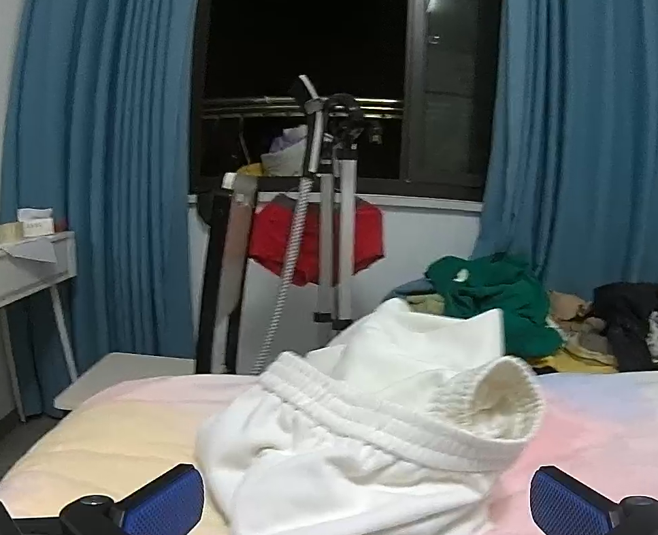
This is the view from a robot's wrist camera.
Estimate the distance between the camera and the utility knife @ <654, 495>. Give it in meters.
not found

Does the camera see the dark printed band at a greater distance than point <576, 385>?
not in the image

Estimate the distance between the camera and the crumpled white garment @ <364, 453>. Give it in meters.
0.41

At which pixel can you see a garment steamer stand, and how far away, in meters?
<323, 215>, 1.41 m

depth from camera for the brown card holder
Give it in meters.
not found

Compare point <650, 301> with point <11, 158>: which one is closer to the camera?
point <650, 301>

